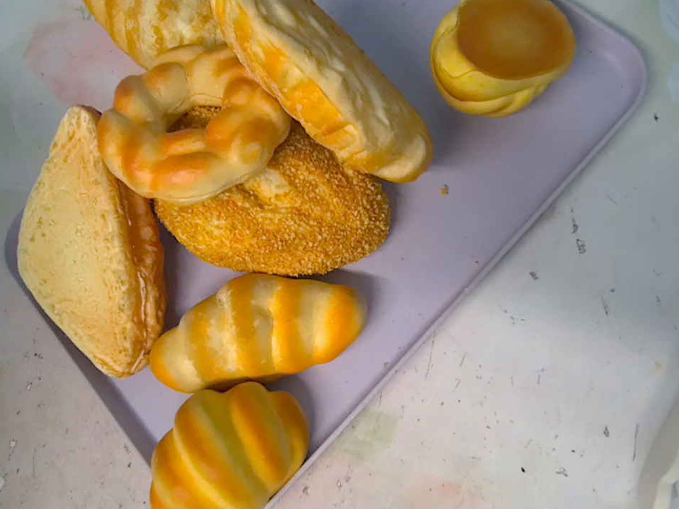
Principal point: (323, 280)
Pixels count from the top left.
Question: Give the ridged croissant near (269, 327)'s coordinates in the camera frame, in cm, with axes x right, y up, z backward.
Answer: -4.0, -1.0, -27.1

Question: What is the position of the small round bun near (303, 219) in cm, measured from the camera along the axes x right, y up, z backward?
Answer: -2.1, 4.7, -27.3

